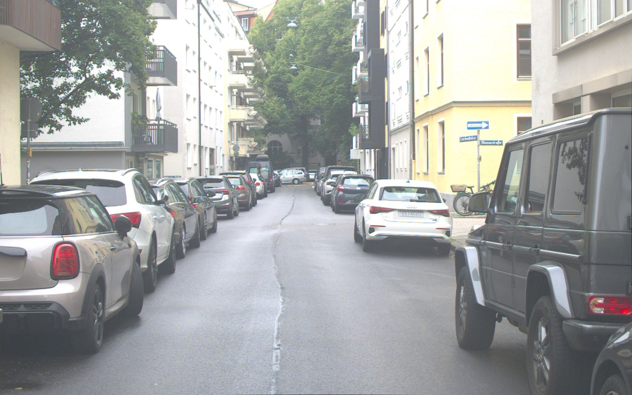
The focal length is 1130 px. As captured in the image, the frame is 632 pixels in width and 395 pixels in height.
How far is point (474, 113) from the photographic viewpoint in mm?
40230

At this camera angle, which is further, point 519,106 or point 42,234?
point 519,106

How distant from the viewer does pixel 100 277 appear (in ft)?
31.0

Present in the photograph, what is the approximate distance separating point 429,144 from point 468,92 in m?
12.0

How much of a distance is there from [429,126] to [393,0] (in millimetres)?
20629

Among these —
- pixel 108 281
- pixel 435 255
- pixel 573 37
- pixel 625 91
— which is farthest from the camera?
pixel 573 37

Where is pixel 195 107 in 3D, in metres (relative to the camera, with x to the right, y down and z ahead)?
(-6.76, -4.88, 64.47)

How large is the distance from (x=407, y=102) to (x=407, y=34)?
12.1 feet

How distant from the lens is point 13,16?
21318 millimetres

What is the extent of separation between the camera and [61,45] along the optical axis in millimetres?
24863

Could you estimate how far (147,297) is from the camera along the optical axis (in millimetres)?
11885

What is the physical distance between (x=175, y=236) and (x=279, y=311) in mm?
4563

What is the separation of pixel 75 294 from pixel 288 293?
559 cm

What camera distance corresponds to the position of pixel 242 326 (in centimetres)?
1148

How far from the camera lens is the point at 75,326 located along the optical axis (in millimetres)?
9208

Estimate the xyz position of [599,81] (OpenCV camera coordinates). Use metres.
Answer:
(5.35, -2.09, 21.14)

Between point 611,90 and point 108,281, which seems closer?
point 108,281

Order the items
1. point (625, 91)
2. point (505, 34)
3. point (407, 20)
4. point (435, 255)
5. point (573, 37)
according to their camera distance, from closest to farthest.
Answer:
point (625, 91) < point (435, 255) < point (573, 37) < point (505, 34) < point (407, 20)

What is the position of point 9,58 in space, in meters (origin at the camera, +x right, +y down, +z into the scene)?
(-6.40, -2.81, 23.69)

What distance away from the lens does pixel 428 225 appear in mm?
21713

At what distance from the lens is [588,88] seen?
21.4 m

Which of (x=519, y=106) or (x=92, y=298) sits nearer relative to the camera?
(x=92, y=298)

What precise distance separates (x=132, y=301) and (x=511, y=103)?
3046 cm
